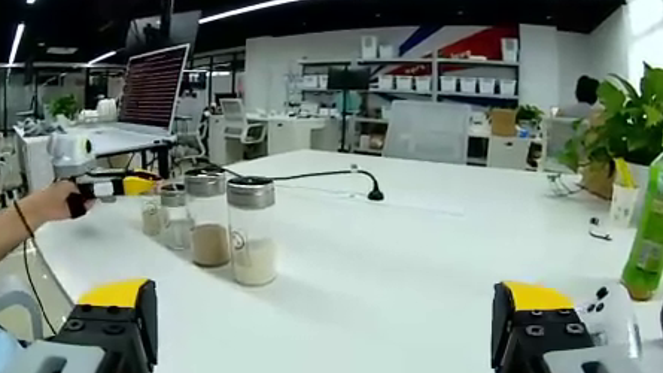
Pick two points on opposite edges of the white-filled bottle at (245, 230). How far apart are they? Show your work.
Physical span ~ 4.6 cm
Edges: (230, 230), (271, 230)
Apparent span = 271 - 230 = 41 px
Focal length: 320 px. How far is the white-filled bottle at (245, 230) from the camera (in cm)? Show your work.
Distance from the camera = focal length * physical span / apparent span = 320 * 4.6 / 41 = 35.9 cm
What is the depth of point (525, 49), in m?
4.326
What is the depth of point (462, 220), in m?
0.568
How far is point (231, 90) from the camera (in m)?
5.942
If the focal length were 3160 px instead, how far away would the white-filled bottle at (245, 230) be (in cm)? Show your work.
Distance from the camera = focal length * physical span / apparent span = 3160 * 4.6 / 41 = 354.5 cm
